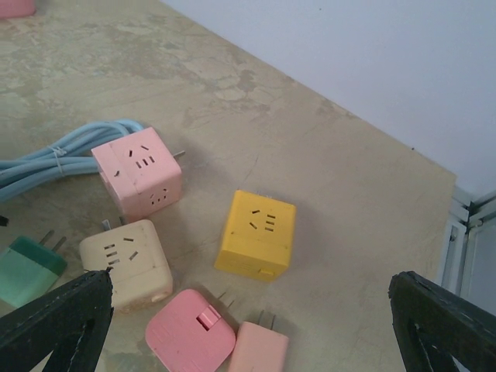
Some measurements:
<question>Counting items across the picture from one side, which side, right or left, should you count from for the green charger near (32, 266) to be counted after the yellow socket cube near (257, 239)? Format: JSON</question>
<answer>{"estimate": "right"}</answer>
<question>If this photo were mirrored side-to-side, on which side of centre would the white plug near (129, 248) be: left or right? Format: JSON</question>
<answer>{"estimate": "right"}</answer>
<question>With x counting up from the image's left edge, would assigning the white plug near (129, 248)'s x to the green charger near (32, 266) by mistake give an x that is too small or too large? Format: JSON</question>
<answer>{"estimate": "too large"}</answer>
